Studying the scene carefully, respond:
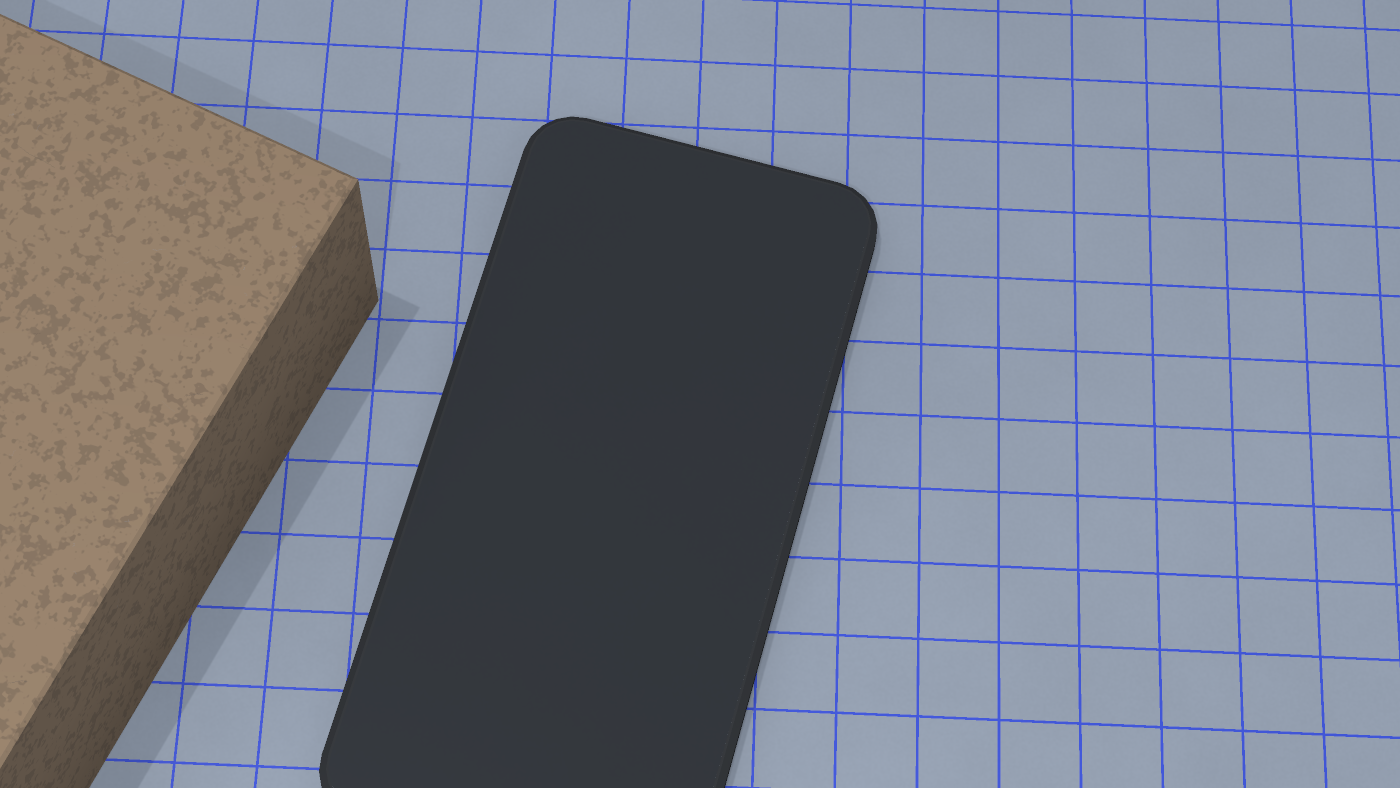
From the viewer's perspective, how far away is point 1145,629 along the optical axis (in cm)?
61.2

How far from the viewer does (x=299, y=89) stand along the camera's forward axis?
2.149 feet

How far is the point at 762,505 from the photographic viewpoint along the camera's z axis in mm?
611

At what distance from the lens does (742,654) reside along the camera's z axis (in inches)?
23.57

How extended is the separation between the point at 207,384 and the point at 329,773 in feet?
0.267

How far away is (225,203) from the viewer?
0.580 metres

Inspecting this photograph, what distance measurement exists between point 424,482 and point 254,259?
64mm

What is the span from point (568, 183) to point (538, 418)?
0.054 m

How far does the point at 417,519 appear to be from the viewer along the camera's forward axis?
608 millimetres

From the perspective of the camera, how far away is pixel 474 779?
587 mm

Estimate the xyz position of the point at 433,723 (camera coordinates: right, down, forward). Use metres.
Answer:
(-0.052, 0.065, 0.591)

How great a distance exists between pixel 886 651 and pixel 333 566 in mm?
114

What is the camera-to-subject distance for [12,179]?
58.0cm

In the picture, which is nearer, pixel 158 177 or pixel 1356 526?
pixel 158 177

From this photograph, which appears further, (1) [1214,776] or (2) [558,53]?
(2) [558,53]

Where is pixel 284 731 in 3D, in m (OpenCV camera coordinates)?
(-0.083, 0.067, 0.598)

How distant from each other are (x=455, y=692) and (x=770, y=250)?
116 mm

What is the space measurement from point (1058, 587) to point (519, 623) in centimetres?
11.0

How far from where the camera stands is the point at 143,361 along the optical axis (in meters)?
0.566

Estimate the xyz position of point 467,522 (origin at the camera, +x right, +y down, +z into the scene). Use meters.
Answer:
(-0.047, 0.026, 0.608)
